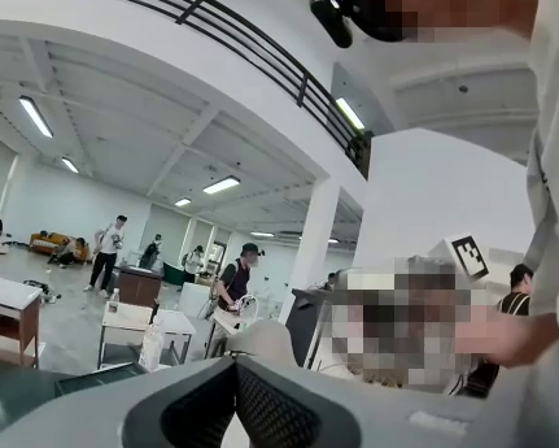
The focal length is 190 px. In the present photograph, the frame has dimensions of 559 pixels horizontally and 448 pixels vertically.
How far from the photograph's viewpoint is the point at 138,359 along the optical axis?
3.525ft

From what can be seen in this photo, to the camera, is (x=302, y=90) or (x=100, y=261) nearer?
(x=302, y=90)

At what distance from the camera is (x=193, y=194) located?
4.582 metres

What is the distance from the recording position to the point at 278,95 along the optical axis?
1.924 meters

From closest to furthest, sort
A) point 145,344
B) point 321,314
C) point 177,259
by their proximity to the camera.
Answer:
point 145,344 → point 321,314 → point 177,259

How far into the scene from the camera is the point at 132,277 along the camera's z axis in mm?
2676

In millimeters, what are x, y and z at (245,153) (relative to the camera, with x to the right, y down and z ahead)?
(-475, -1058, 2904)

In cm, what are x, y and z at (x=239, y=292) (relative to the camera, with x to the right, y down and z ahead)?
(-47.2, 82.8, 223.1)

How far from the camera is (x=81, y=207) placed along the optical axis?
3.647 m

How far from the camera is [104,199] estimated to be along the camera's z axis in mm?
4084

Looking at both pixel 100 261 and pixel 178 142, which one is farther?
pixel 100 261

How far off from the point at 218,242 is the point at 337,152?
135.91 inches

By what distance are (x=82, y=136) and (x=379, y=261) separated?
18.496 ft

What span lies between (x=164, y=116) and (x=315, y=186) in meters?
2.169

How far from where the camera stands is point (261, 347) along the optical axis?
1107mm

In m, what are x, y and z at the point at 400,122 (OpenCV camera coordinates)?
(2.835, -2.389, 4.284)

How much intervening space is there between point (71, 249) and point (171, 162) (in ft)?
12.379

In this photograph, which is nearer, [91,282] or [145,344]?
[145,344]

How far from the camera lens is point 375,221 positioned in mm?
2962

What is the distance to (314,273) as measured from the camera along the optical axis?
2.231 m

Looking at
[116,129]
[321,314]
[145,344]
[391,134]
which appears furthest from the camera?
[391,134]

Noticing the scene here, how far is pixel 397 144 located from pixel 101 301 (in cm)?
576.5

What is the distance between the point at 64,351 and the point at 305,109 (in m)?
4.039
